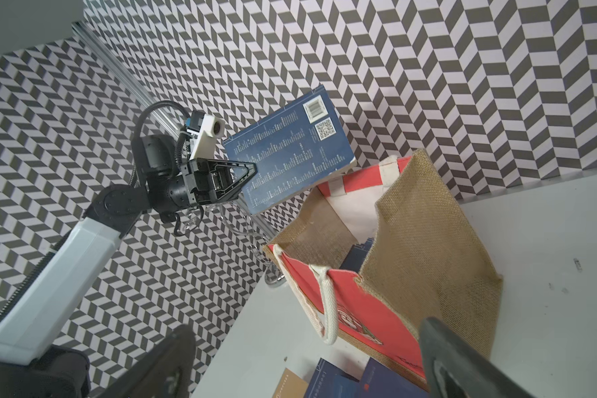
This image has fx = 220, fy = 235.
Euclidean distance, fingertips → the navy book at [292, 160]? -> 28.7 centimetres
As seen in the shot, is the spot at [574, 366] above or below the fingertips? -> below
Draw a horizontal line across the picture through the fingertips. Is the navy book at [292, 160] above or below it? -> above
